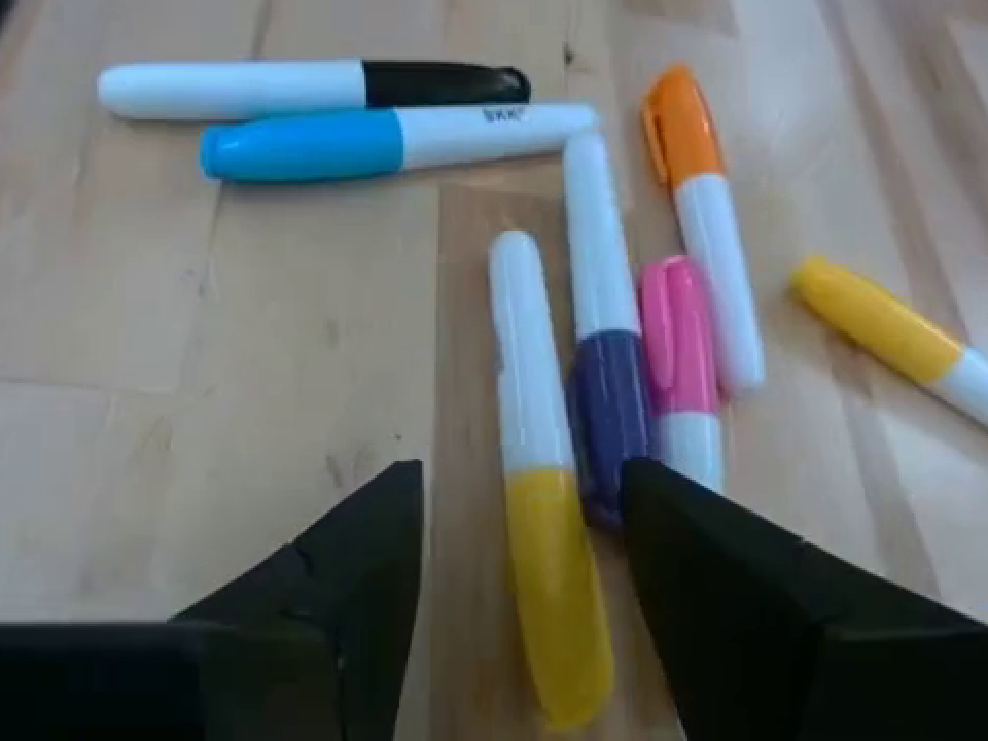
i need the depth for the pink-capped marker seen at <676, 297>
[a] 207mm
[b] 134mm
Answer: b
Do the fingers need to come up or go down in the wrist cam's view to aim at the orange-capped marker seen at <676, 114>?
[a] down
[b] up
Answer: b
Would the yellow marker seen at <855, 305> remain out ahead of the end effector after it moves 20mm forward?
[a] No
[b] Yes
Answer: b
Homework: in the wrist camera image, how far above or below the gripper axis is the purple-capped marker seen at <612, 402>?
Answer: up: 10mm
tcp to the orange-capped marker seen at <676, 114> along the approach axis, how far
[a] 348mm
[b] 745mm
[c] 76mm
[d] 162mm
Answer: c
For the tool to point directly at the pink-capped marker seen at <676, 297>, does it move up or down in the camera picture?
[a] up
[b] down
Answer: a
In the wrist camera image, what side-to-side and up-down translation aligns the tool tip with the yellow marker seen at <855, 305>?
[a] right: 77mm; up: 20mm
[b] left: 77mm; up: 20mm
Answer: a
